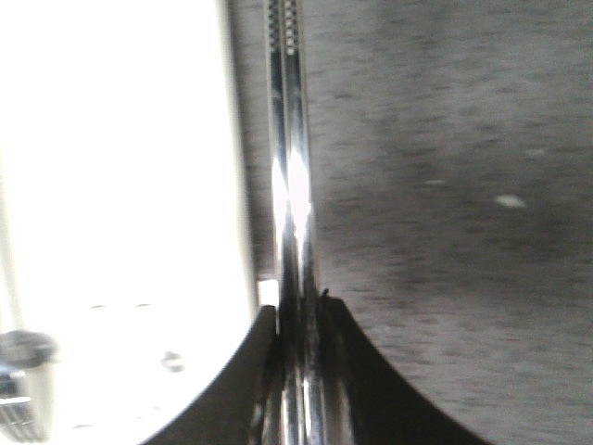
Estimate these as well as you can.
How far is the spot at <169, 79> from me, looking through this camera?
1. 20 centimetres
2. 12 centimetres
1.

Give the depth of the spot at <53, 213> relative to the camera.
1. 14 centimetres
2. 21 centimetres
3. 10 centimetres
2.

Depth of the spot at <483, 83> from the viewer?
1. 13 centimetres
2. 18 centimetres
2.

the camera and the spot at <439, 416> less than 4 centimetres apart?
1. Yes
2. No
2.

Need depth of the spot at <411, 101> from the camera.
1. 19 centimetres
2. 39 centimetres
1.

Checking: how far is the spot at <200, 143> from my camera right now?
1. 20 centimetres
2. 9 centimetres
1.

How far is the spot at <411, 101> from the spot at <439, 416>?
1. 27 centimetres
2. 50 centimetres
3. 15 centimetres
3.

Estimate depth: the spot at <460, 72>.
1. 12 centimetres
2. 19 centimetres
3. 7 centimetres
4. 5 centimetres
2.

